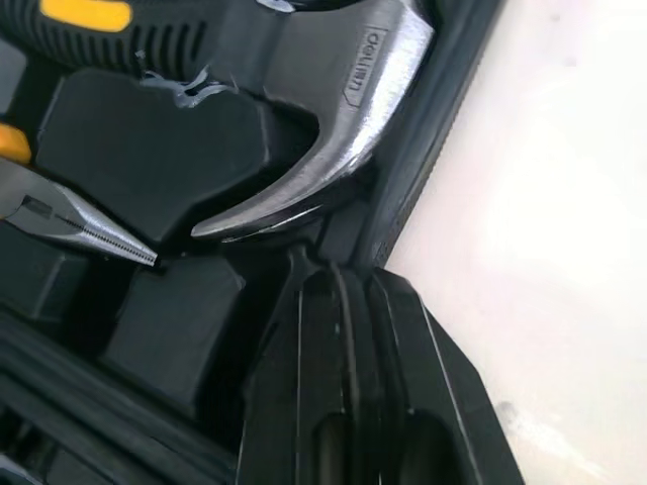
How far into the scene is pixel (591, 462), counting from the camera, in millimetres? 86
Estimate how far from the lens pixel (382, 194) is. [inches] 3.6
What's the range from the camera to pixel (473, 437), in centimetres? 5.5
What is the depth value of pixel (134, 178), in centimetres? 11.0
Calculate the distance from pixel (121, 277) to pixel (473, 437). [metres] 0.097
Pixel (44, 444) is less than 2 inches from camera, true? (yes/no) no
